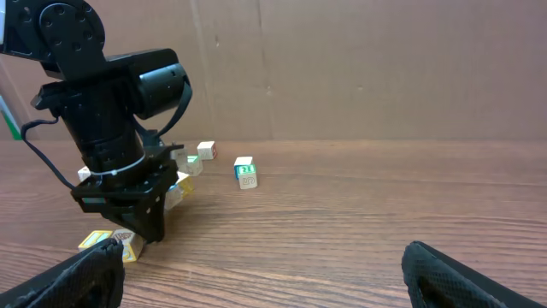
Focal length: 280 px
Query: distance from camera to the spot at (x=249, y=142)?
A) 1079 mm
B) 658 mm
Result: B)
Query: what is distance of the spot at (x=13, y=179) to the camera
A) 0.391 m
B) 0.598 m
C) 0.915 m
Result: B)
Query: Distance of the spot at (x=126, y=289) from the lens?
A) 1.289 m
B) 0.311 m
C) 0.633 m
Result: B)
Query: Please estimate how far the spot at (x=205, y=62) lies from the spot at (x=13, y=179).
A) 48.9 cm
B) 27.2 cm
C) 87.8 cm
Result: A)
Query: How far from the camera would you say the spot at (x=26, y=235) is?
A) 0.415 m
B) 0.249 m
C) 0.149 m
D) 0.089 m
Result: A)
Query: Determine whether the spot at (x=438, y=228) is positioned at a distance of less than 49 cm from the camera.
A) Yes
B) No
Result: A)
